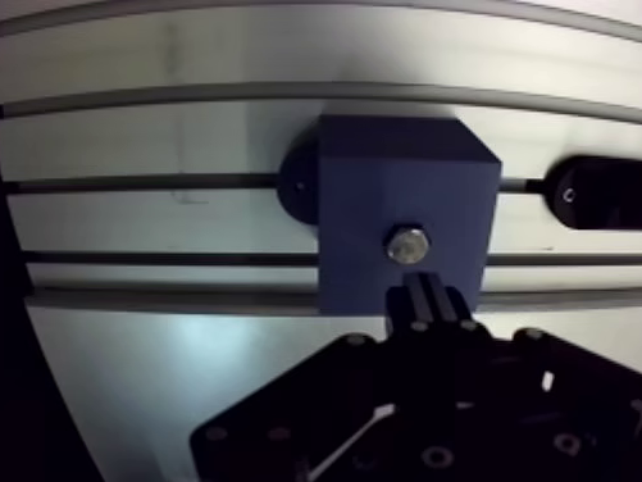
3D distance between the dark-blue plastic block at [403, 192] and the spot at [254, 53] (inches): 4.2
3D distance between the spot at [354, 103] and the spot at [191, 118] (inches): 3.4
3D distance between the spot at [587, 150] and the spot at [278, 228] (inches): 7.4
